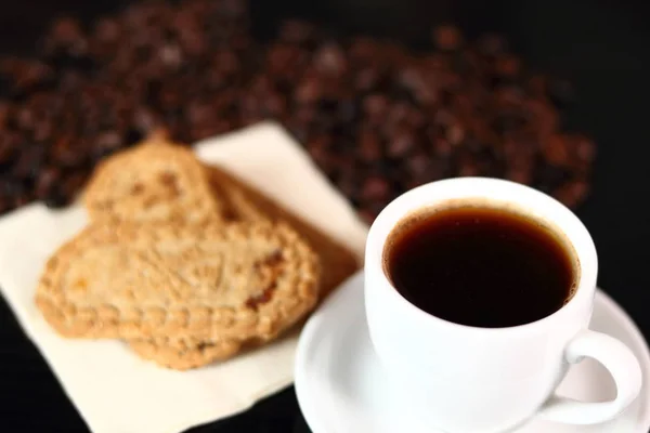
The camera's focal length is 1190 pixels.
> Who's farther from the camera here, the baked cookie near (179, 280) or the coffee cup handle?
baked cookie
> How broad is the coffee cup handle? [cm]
2.6
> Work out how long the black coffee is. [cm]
5.7
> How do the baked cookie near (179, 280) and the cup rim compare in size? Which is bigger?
baked cookie
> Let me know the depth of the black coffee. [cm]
35.1
